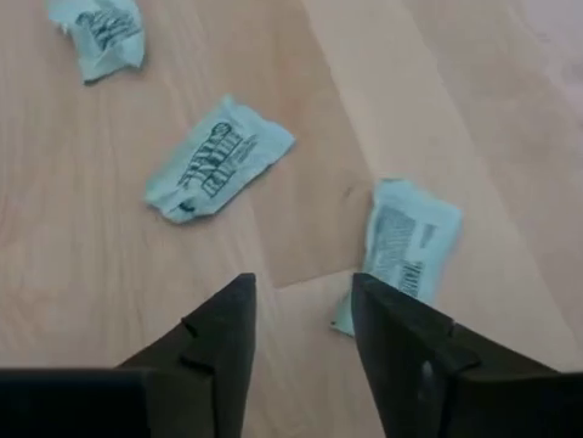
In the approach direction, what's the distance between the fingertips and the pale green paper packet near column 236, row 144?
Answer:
6.2 centimetres
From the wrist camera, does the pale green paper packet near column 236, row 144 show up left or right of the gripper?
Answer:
Left
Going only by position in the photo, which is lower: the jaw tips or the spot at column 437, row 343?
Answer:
The spot at column 437, row 343
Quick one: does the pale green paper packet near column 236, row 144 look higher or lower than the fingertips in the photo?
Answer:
Higher
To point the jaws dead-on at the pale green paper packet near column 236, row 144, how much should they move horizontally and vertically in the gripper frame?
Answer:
Left by 2.2 centimetres, up by 3.0 centimetres
